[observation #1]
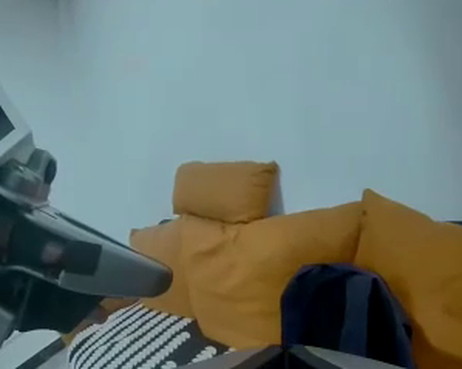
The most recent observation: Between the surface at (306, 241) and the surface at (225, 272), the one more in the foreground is the surface at (306, 241).
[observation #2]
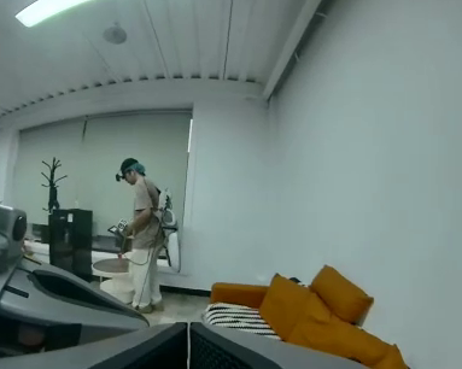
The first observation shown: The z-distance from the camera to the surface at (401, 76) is 376 mm.
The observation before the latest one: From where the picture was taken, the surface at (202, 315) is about 650 mm away.
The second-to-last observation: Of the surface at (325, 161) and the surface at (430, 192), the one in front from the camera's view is the surface at (430, 192).
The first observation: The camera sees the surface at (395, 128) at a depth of 405 mm.
